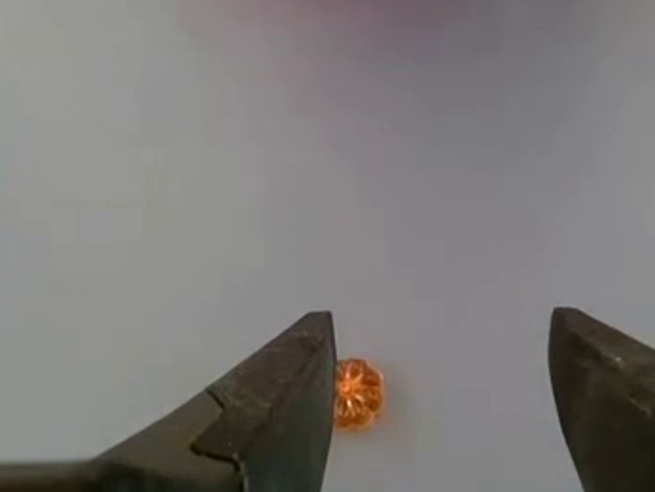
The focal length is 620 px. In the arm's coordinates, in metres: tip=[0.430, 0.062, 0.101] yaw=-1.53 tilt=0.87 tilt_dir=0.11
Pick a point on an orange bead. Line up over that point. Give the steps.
Orange bead: pixel (356, 377)
Going straight down, the gripper lands at: (437, 454)
Offset right in the image ≈ -0.025 m
Offset up in the image ≈ 0.023 m
Image right, in the arm's axes = (cos(yaw), sin(yaw)) = (cos(-1.53), sin(-1.53)) = (0.041, -0.999)
Image up, in the arm's axes = (-sin(yaw), cos(yaw)) = (0.999, 0.041)
Move = offset right × image right + offset up × image up = -0.025 × (0.041, -0.999) + 0.023 × (0.999, 0.041) = (0.022, 0.026) m
Target = tip + move = (0.430, 0.062) + (0.022, 0.026) = (0.452, 0.088) m
Length of the move = √(0.022² + 0.026²) = 0.034 m
Lined up to begin with (within 0.02 m)? 0.034 ≥ 0.02, so no
